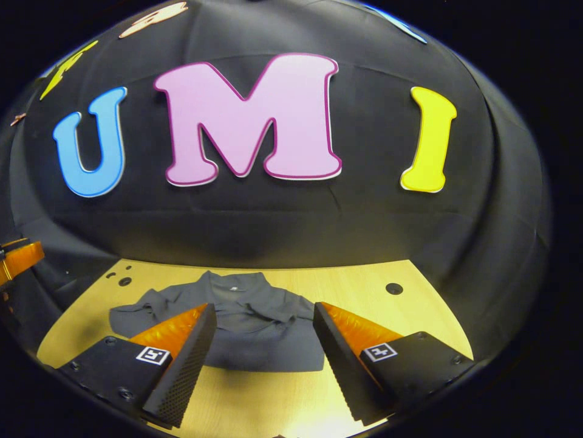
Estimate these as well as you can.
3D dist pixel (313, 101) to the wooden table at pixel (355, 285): 51 centimetres
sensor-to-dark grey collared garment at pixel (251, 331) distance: 34 centimetres
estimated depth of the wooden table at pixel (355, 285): 49 centimetres
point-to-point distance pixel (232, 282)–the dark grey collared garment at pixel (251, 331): 19 centimetres
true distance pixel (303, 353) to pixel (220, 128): 50 centimetres
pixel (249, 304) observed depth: 42 centimetres
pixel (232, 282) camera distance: 50 centimetres
